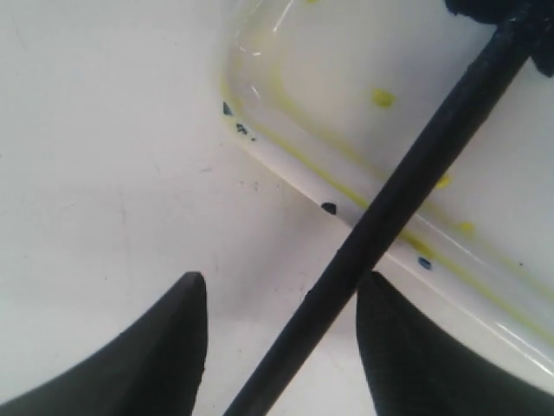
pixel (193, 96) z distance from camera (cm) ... 16.1
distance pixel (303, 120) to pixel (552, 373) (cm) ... 11.5
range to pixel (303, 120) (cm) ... 15.2
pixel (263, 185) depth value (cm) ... 15.6
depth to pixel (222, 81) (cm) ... 15.1
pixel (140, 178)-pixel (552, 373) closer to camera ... pixel (552, 373)
